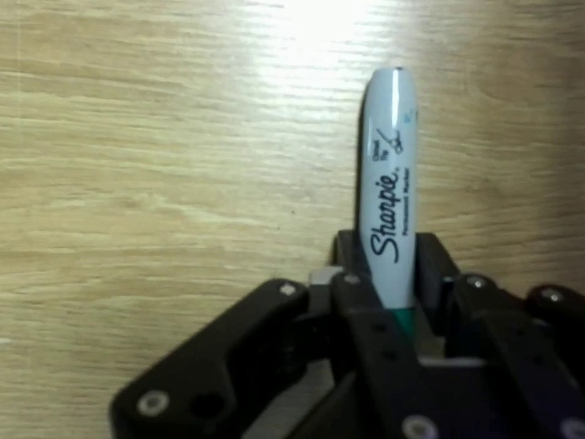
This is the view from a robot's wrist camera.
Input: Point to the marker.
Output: column 387, row 182
